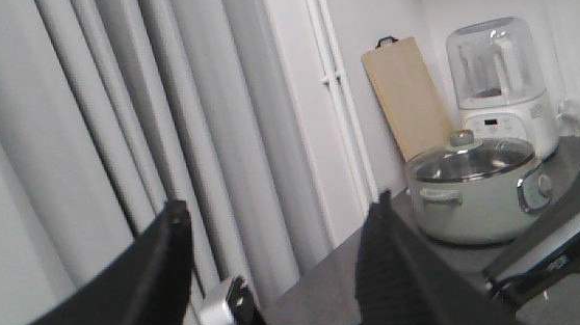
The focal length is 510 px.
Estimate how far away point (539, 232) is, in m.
0.397
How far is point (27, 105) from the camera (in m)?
0.692
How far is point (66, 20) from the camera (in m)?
0.722
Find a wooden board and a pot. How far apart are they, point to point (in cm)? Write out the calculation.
Wooden board: pixel (416, 114), depth ≈ 132.4 cm
Pot: pixel (478, 190), depth ≈ 87.8 cm
Offset across the image ≈ 11.0 cm
Depth offset = 132.4 − 87.8 = 44.6 cm
Total distance = √(offset across the image² + depth offset²) = √(11.0² + 44.6²) = 45.9 cm
